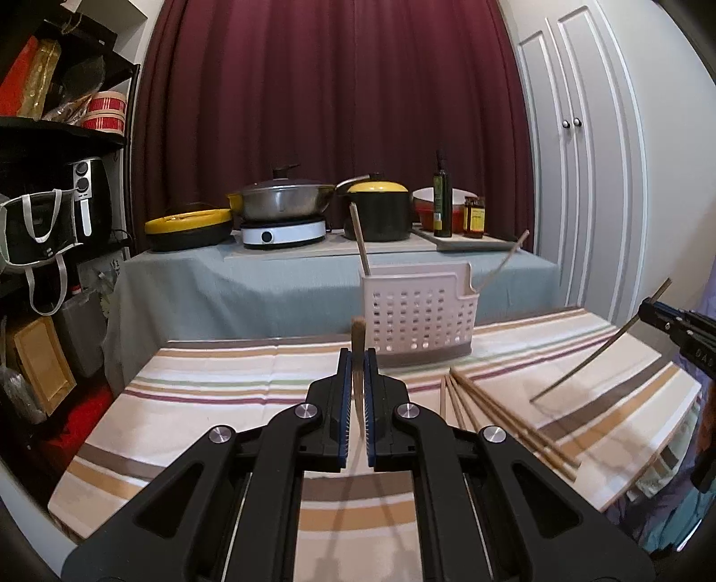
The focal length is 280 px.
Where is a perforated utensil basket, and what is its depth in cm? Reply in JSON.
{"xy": [419, 310], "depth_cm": 39.2}
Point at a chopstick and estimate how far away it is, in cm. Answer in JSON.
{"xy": [359, 235], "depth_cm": 34.3}
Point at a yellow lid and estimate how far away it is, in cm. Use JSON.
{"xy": [187, 221], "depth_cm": 61.7}
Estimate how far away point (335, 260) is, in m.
0.676
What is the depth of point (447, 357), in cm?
42.6
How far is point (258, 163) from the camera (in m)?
1.010
